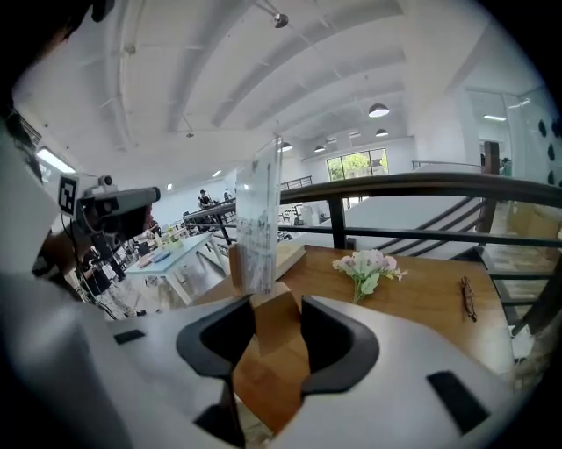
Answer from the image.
depth to the spot at pixel 382,288 - 31 cm
the spot at pixel 203,114 camera depth - 274 cm
3D dist the spot at pixel 389,302 to the spot at pixel 335,295 - 15 cm
